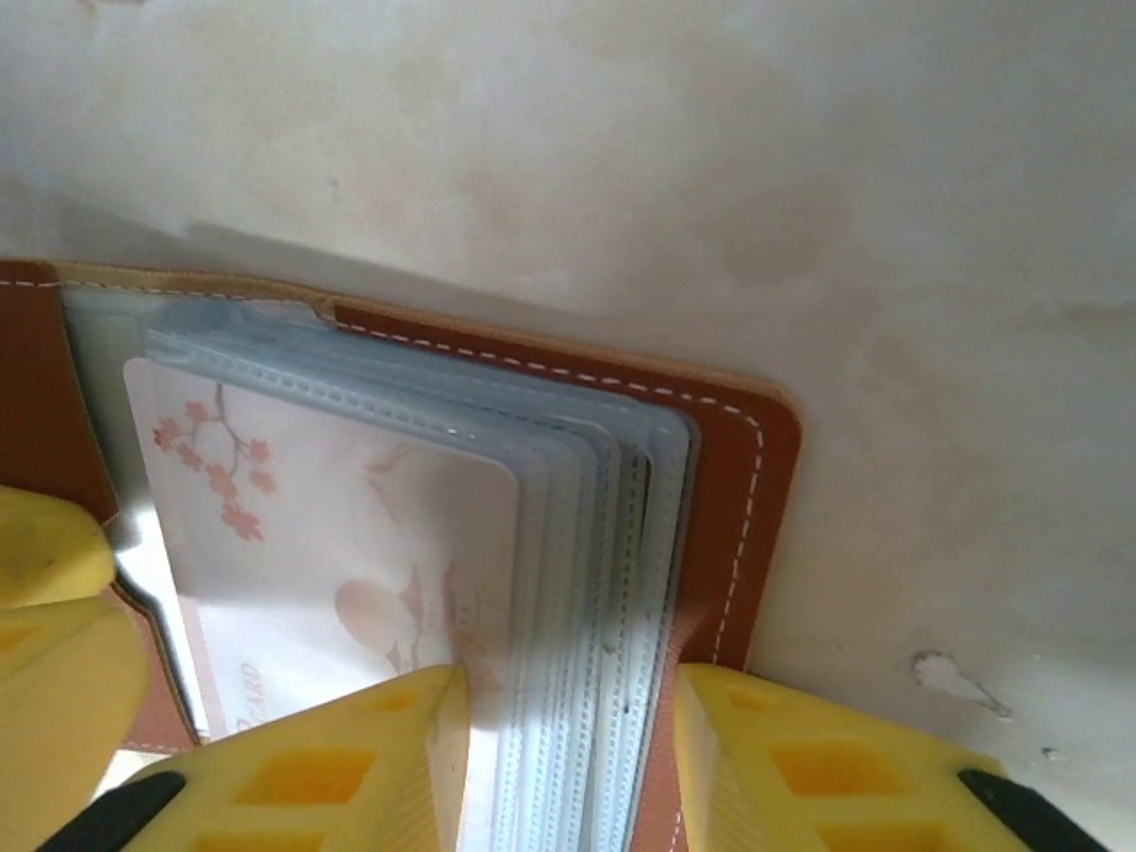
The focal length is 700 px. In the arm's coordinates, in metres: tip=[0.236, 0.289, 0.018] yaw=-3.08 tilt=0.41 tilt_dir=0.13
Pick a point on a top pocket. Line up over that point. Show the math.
Top pocket: at (338, 515)
Spot straight below the gripper: (573, 697)
Error right in the picture: about -0.027 m
Error up in the picture: about 0.027 m
Picture right, in the arm's axes = (cos(yaw), sin(yaw)) = (cos(-3.08), sin(-3.08)) = (-0.998, -0.062)
Picture up, in the arm's axes = (-sin(yaw), cos(yaw)) = (0.062, -0.998)
Move = error right * picture right + error up * picture up = -0.027 * (-0.998, -0.062) + 0.027 * (0.062, -0.998) = (0.029, -0.025) m
Target = tip + move = (0.236, 0.289) + (0.029, -0.025) = (0.265, 0.264) m
Distance to move = sqrt(0.029^2 + (-0.025)^2) = 0.038 m
Lined up already (within 0.02 m)? 0.038 >= 0.02, so no
